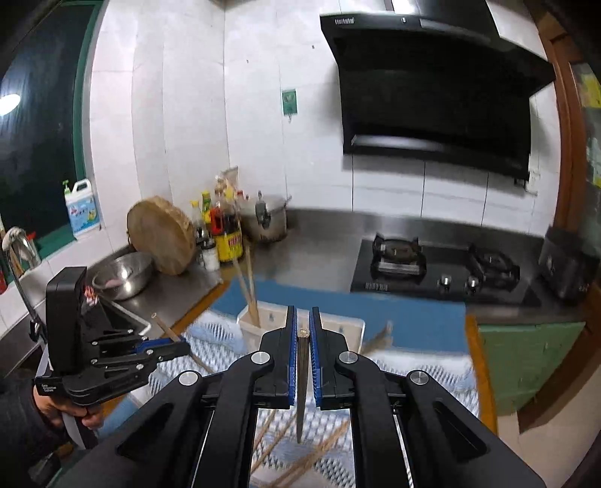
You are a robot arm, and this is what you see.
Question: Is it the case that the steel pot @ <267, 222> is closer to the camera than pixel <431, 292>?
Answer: no

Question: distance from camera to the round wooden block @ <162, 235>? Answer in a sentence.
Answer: The distance from the camera to the round wooden block @ <162, 235> comes out to 0.736 m.

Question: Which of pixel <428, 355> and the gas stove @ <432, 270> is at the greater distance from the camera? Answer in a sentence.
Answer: As for pixel <428, 355> and the gas stove @ <432, 270>, the farther away is the gas stove @ <432, 270>.

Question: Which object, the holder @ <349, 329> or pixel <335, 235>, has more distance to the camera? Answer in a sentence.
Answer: In terms of distance to the camera, between the holder @ <349, 329> and pixel <335, 235> the larger belongs to pixel <335, 235>.

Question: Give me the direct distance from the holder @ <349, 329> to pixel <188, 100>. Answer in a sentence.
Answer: In the real scene, the holder @ <349, 329> and pixel <188, 100> are separated by 1.067 m, point to point.

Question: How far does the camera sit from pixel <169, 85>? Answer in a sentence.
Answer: Pixel <169, 85> has a depth from the camera of 0.639 m.

